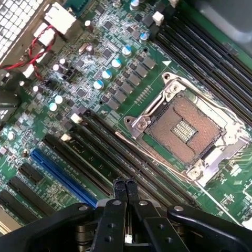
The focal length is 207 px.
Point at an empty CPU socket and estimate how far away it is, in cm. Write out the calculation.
Position in the image: (186, 128)
Endpoints: (161, 110), (207, 151)
Size in the image = √((207 − 161)² + (151 − 110)²) = 62 px
True size ≈ 5.9 cm
Distance from the camera = focal length × true size ÷ size in the image = 207 × 5.9 ÷ 62 = 19.7 cm
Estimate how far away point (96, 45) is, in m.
0.20
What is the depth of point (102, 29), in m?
0.20
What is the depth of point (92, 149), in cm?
20.9
